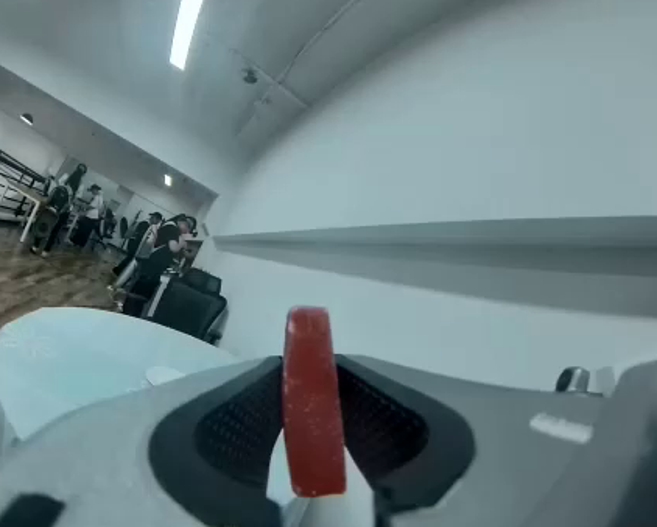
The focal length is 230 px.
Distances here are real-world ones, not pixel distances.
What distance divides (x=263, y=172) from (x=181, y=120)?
1.90 m

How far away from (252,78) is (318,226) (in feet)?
6.34

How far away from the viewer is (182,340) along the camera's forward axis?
3.173 feet

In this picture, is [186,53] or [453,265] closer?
[453,265]

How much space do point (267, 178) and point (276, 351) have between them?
170.3 centimetres

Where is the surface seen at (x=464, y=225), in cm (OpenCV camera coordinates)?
(38.3, -10.1, 62.0)

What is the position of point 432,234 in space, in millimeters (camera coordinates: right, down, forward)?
(341, -91, 752)

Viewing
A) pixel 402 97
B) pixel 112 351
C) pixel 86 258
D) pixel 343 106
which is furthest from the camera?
pixel 86 258

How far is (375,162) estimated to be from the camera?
39.52 inches

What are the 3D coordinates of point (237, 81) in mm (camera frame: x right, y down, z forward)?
(-1073, -2250, 2284)

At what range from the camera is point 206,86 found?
2480 mm

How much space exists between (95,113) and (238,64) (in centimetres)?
225.2

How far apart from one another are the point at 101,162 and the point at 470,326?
6536 millimetres

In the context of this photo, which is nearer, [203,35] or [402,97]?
[402,97]

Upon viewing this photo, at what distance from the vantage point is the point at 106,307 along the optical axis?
2.18 m

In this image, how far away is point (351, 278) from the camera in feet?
3.46

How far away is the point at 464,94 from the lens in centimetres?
74.6

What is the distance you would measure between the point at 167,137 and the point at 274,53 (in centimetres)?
206.6

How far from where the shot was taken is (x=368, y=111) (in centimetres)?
126.2

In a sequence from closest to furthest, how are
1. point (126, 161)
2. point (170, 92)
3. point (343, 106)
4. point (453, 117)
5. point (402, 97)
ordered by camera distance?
point (453, 117), point (402, 97), point (343, 106), point (170, 92), point (126, 161)

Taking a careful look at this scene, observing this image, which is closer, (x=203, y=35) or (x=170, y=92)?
(x=203, y=35)

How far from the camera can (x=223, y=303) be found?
6.164 ft

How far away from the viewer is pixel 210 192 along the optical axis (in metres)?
3.24
